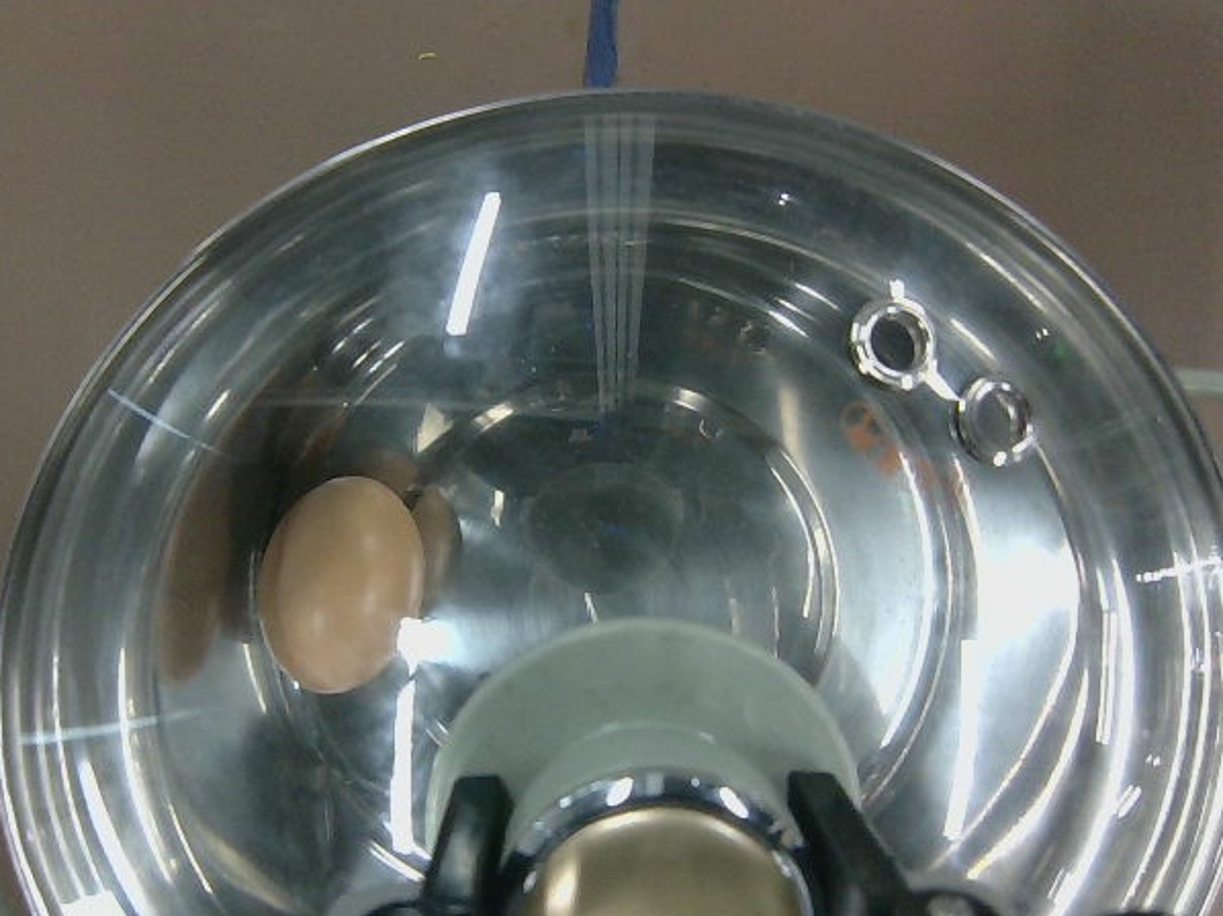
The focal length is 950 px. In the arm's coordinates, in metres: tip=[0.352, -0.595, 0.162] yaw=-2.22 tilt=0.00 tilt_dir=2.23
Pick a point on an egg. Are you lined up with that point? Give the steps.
Egg: at (344, 557)
Going straight down, the gripper lands at: (642, 827)
Offset right in the picture ≈ -0.069 m
Offset up in the picture ≈ 0.032 m
Picture right, in the arm's axes = (cos(yaw), sin(yaw)) = (cos(-2.22), sin(-2.22)) = (-0.605, -0.797)
Picture up, in the arm's axes = (-sin(yaw), cos(yaw)) = (0.797, -0.605)
Move = offset right × picture right + offset up × picture up = -0.069 × (-0.605, -0.797) + 0.032 × (0.797, -0.605) = (0.067, 0.036) m
Goal = tip + move = (0.352, -0.595) + (0.067, 0.036) = (0.419, -0.559) m
Length of the move = √(0.067² + 0.036²) = 0.076 m
Lined up (within 0.02 m)? 0.076 ≥ 0.02, so no
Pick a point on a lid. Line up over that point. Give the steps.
Lid: at (757, 469)
Going straight down, the gripper lands at: (642, 827)
Offset right in the picture ≈ 0.040 m
Offset up in the picture ≈ 0.049 m
Picture right, in the arm's axes = (cos(yaw), sin(yaw)) = (cos(-2.22), sin(-2.22)) = (-0.605, -0.797)
Picture up, in the arm's axes = (-sin(yaw), cos(yaw)) = (0.797, -0.605)
Move = offset right × picture right + offset up × picture up = 0.040 × (-0.605, -0.797) + 0.049 × (0.797, -0.605) = (0.015, -0.062) m
Goal = tip + move = (0.352, -0.595) + (0.015, -0.062) = (0.367, -0.657) m
Length of the move = √(0.015² + (-0.062)²) = 0.064 m
Already lined up (within 0.02 m)? 0.064 ≥ 0.02, so no
